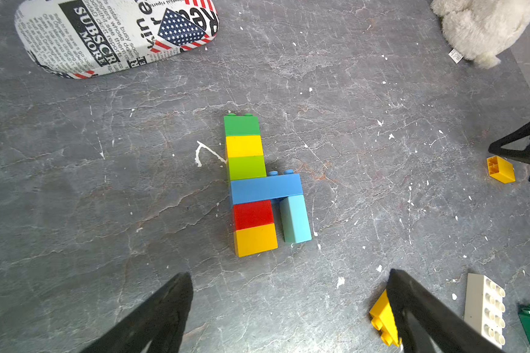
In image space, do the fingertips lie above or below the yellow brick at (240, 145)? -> below
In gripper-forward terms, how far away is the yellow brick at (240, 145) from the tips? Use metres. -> 0.111 metres
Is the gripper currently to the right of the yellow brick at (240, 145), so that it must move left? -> yes
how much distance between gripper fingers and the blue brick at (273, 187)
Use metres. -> 0.095 metres
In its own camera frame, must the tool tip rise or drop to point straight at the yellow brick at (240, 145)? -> up
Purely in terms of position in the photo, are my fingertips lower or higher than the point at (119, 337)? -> higher
